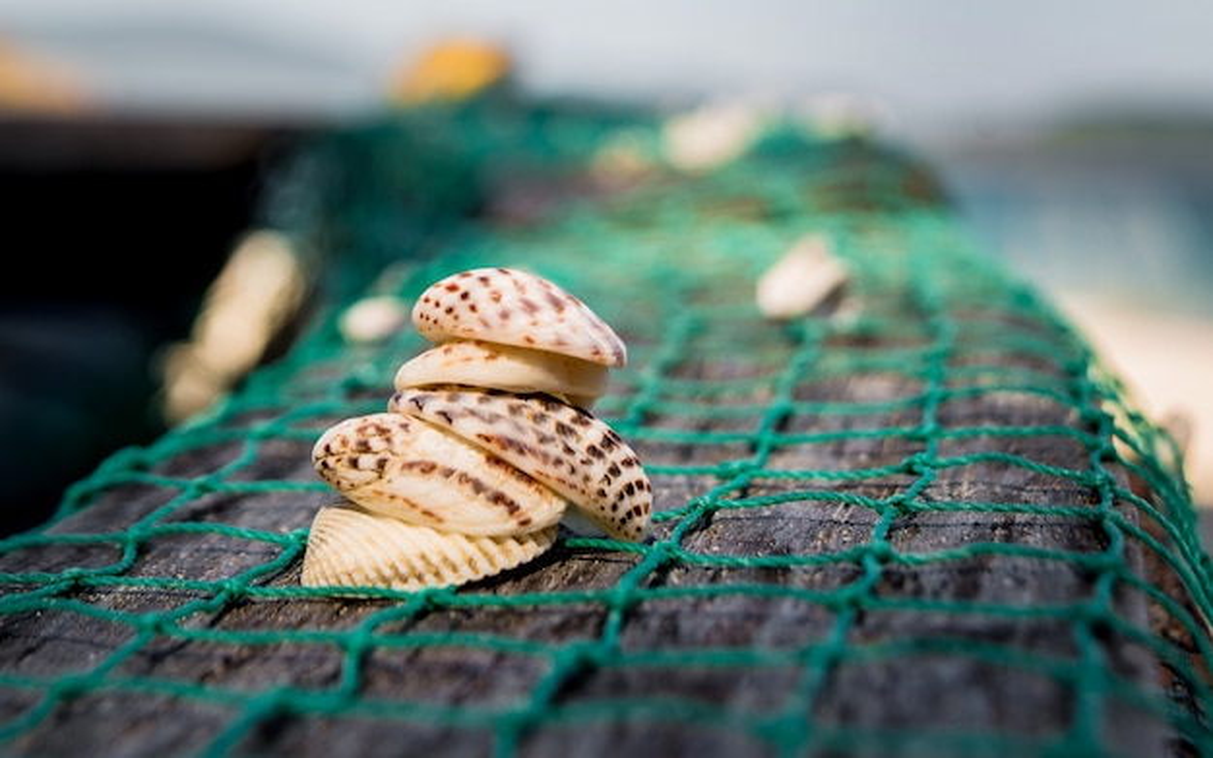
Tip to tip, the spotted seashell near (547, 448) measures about 4.6 cm.
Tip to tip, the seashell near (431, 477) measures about 4.3 cm.
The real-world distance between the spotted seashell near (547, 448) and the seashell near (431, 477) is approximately 2.0 cm.
